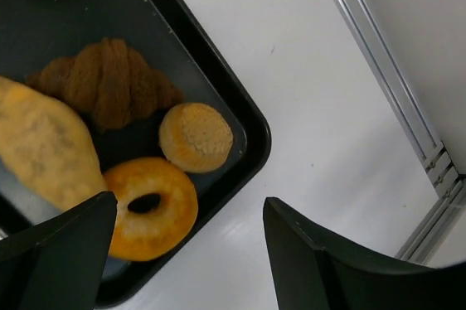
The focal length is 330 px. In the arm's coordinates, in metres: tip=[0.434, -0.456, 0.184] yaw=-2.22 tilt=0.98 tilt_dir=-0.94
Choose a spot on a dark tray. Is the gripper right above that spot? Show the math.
Dark tray: pixel (2, 25)
Going straight down, the gripper lands at: (133, 189)
Error right in the picture ≈ -0.102 m
Error up in the picture ≈ 0.131 m
Picture right, in the arm's axes = (cos(yaw), sin(yaw)) = (cos(-2.22), sin(-2.22)) = (-0.605, -0.797)
Picture up, in the arm's axes = (-sin(yaw), cos(yaw)) = (0.797, -0.605)
Move = error right × picture right + error up × picture up = -0.102 × (-0.605, -0.797) + 0.131 × (0.797, -0.605) = (0.166, 0.002) m
Target = tip + move = (0.434, -0.456) + (0.166, 0.002) = (0.600, -0.454) m
Distance to move = √(0.166² + 0.002²) = 0.166 m
Lined up (within 0.02 m)? 0.166 ≥ 0.02, so no
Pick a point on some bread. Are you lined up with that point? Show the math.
Bread: pixel (196, 136)
Going straight down, the gripper lands at: (133, 189)
Error right in the picture ≈ 0.050 m
Error up in the picture ≈ 0.045 m
Picture right, in the arm's axes = (cos(yaw), sin(yaw)) = (cos(-2.22), sin(-2.22)) = (-0.605, -0.797)
Picture up, in the arm's axes = (-sin(yaw), cos(yaw)) = (0.797, -0.605)
Move = error right × picture right + error up × picture up = 0.050 × (-0.605, -0.797) + 0.045 × (0.797, -0.605) = (0.006, -0.067) m
Target = tip + move = (0.434, -0.456) + (0.006, -0.067) = (0.440, -0.523) m
Distance to move = √(0.006² + (-0.067)²) = 0.067 m
Lined up (within 0.02 m)? 0.067 ≥ 0.02, so no
